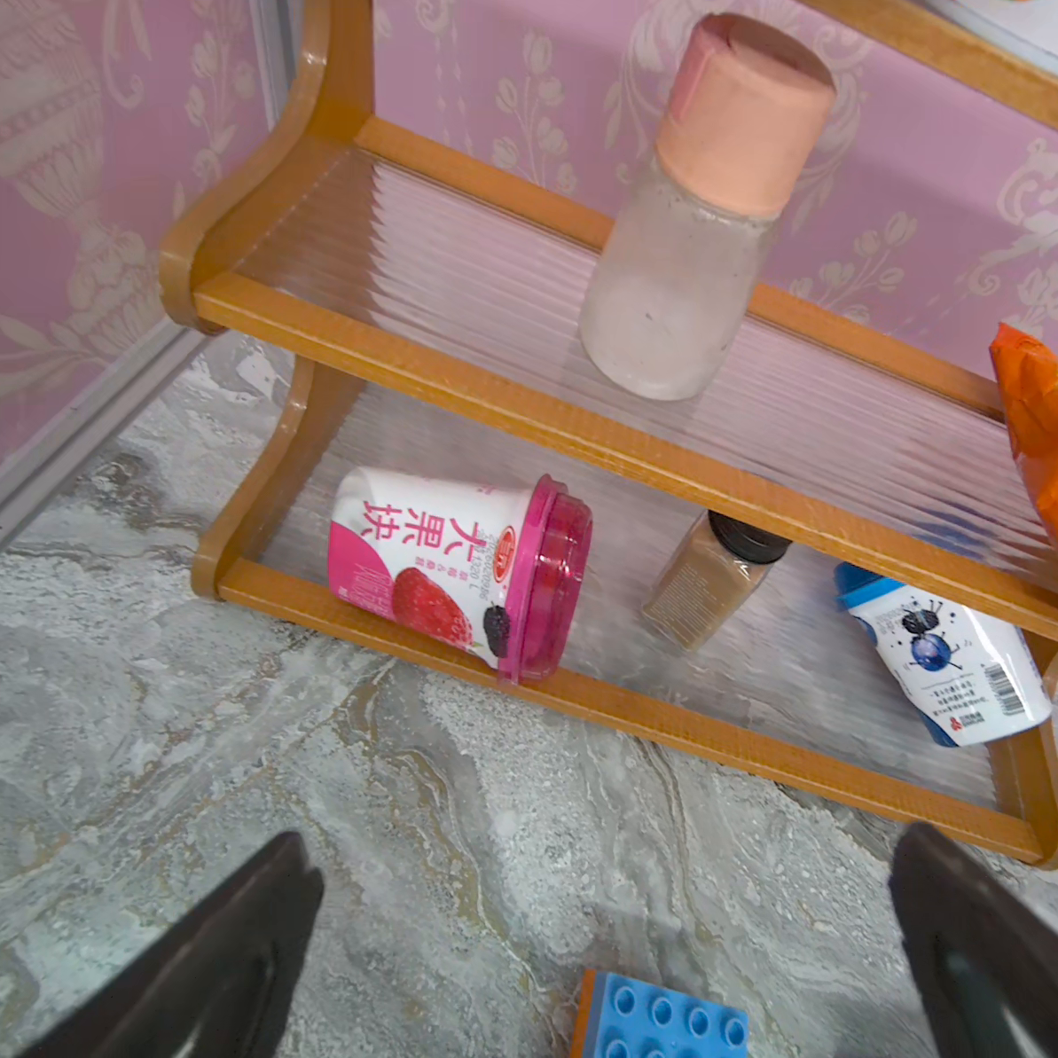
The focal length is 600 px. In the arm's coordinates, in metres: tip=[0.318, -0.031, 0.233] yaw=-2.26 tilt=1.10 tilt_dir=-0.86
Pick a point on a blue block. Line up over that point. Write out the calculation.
Blue block: at (639, 1019)
Going straight down, the gripper lands at: (452, 922)
Offset right in the image ≈ 0.074 m
Offset up in the image ≈ -0.033 m
Image right, in the arm's axes = (cos(yaw), sin(yaw)) = (cos(-2.26), sin(-2.26)) = (-0.636, -0.772)
Image up, in the arm's axes = (-sin(yaw), cos(yaw)) = (0.772, -0.636)
Move = offset right × image right + offset up × image up = 0.074 × (-0.636, -0.772) + (-0.033) × (0.772, -0.636) = (-0.073, -0.036) m
New position = tip + move = (0.318, -0.031) + (-0.073, -0.036) = (0.245, -0.067) m
Length of the move = √((-0.073)² + (-0.036)²) = 0.081 m
Lined up already (within 0.02 m)? 0.081 ≥ 0.02, so no
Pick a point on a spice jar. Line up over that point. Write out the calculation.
Spice jar: at (728, 553)
Going straight down, the gripper lands at: (452, 922)
Offset right in the image ≈ 0.100 m
Offset up in the image ≈ 0.137 m
Image right, in the arm's axes = (cos(yaw), sin(yaw)) = (cos(-2.26), sin(-2.26)) = (-0.636, -0.772)
Image up, in the arm's axes = (-sin(yaw), cos(yaw)) = (0.772, -0.636)
Move = offset right × image right + offset up × image up = 0.100 × (-0.636, -0.772) + 0.137 × (0.772, -0.636) = (0.042, -0.164) m
New position = tip + move = (0.318, -0.031) + (0.042, -0.164) = (0.360, -0.195) m
Length of the move = √(0.042² + (-0.164)²) = 0.169 m
Lined up already (within 0.02 m)? 0.169 ≥ 0.02, so no
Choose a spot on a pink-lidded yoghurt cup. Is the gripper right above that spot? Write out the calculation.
Pink-lidded yoghurt cup: at (462, 560)
Going straight down, the gripper lands at: (452, 922)
Offset right in the image ≈ -0.022 m
Offset up in the image ≈ 0.123 m
Image right, in the arm's axes = (cos(yaw), sin(yaw)) = (cos(-2.26), sin(-2.26)) = (-0.636, -0.772)
Image up, in the arm's axes = (-sin(yaw), cos(yaw)) = (0.772, -0.636)
Move = offset right × image right + offset up × image up = -0.022 × (-0.636, -0.772) + 0.123 × (0.772, -0.636) = (0.109, -0.061) m
New position = tip + move = (0.318, -0.031) + (0.109, -0.061) = (0.427, -0.092) m
Length of the move = √(0.109² + (-0.061)²) = 0.125 m
Lined up (within 0.02 m)? 0.125 ≥ 0.02, so no
